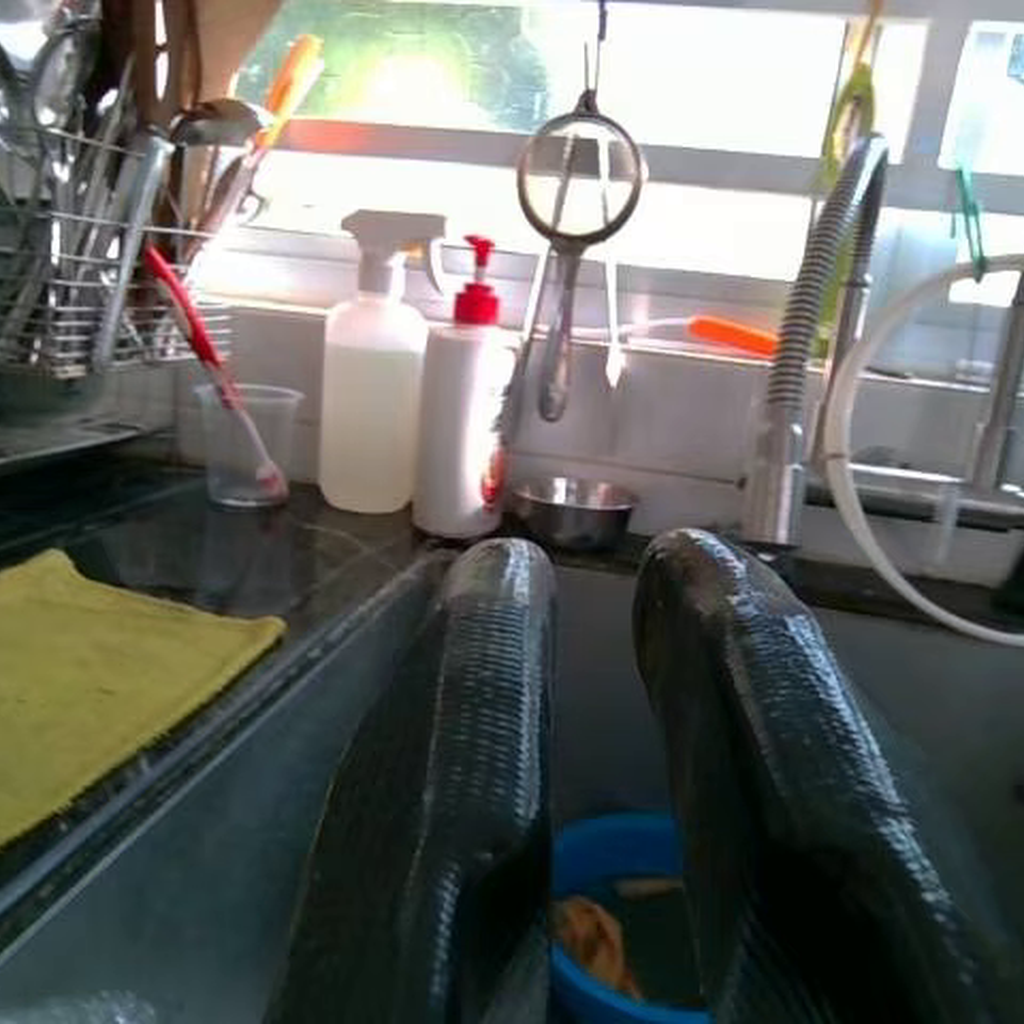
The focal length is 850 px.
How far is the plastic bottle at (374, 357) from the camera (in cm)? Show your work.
Physical size ≈ 20.3 cm
Opposite edges: (356, 511), (393, 211)
Size in the image = √((393 - 356)² + (511 - 211)²) = 302 px
Distance = focal length · physical size / size in the image = 850 · 20.3 / 302 = 57.1 cm
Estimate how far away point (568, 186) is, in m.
0.558
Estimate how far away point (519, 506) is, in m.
0.569
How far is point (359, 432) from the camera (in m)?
0.571
